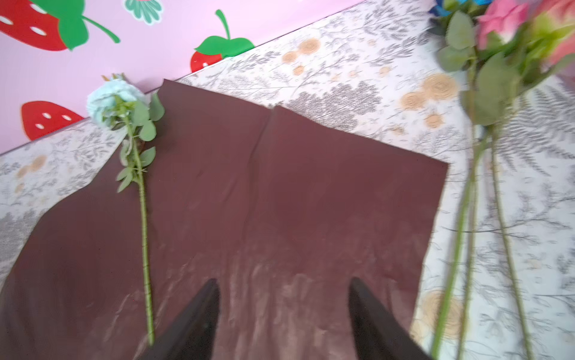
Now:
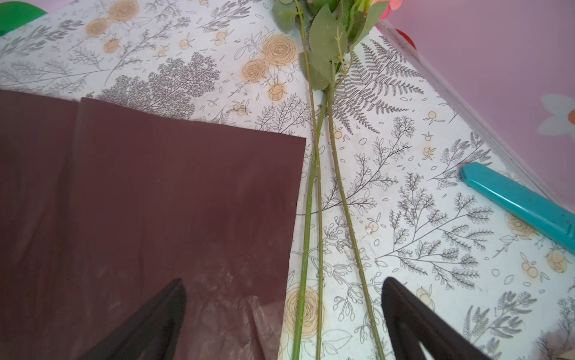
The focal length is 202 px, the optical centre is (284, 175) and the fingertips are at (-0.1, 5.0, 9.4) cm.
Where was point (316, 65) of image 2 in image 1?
[482, 104]
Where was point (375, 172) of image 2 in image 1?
[542, 212]
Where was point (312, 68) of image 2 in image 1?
[477, 105]
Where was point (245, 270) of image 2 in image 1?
[385, 257]
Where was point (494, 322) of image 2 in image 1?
out of view
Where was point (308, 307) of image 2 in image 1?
[452, 312]
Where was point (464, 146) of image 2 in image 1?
out of view
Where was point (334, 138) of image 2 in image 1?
[495, 171]
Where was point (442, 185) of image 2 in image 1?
out of view
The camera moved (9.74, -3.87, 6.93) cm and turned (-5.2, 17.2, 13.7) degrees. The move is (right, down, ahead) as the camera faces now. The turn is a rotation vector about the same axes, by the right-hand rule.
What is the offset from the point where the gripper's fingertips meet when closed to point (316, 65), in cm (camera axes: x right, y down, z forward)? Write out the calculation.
Same point in image 1: (482, 104)
Lens distortion: small
Corrected for the turn = (482, 104) rotated by (5.2, -17.2, -13.7) degrees = (374, 67)
Disparity in x = 374 - 316 = 58 px
Pixels from centre = 374 - 284 = 90 px
Depth = (focal length * move right - pixels from centre * move ahead) / disparity = (202 * 9.74 - 90 * 6.93) / 58 = (1967.48 - 623.7) / 58 = 1343.78 / 58 = 23.2 cm
Right of the camera: about 3.8 cm
Down from the camera: about -11.7 cm
Offset = (right, down, depth) - fingertips = (3.8, -11.7, 23.2) - (-0.1, 5.0, 9.4) = (3.9, -16.7, 13.8) cm
Would the fingertips close on that exact spot? no
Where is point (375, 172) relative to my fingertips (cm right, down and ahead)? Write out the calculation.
Same point in image 1: (542, 212)
Lens distortion: small
Corrected for the turn = (542, 212) rotated by (5.2, -17.2, -13.7) degrees = (424, 146)
Disparity in x = 424 - 375 = 49 px
Pixels from centre = 424 - 284 = 140 px
Depth = (focal length * move right - pixels from centre * move ahead) / disparity = (202 * 9.74 - 140 * 6.93) / 49 = (1967.48 - 970.2) / 49 = 997.28 / 49 = 20.4 cm
Right of the camera = (x - centre x) * depth / focal length = (375 - 284) * 20.4 / 202 = 9.2 cm
Down from the camera = (y - centre y) * depth / focal length = (172 - 175) * 20.4 / 202 = -0.3 cm
Offset = (right, down, depth) - fingertips = (9.2, -0.3, 20.4) - (-0.1, 5.0, 9.4) = (9.3, -5.3, 11.0) cm
Would the fingertips close on that exact spot? no
